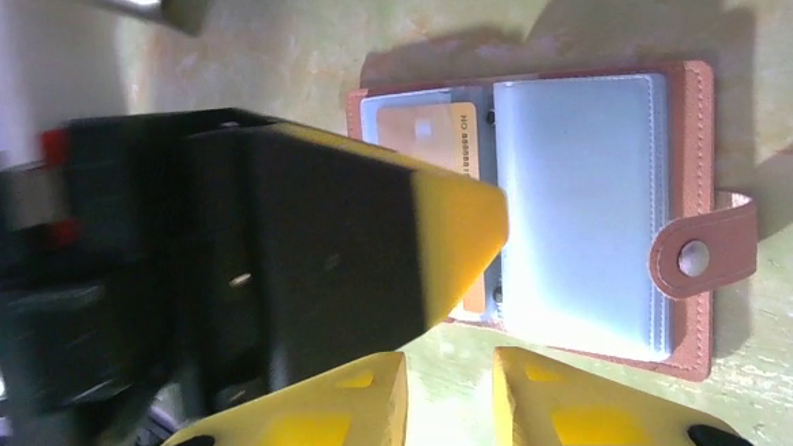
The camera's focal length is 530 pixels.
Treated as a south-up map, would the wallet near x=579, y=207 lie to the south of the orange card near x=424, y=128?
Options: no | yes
no
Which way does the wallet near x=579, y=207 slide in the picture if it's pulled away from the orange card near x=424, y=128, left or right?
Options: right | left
right
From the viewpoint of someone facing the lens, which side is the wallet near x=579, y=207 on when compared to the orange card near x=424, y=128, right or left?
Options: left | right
left
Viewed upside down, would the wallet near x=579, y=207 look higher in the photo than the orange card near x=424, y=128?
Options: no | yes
yes
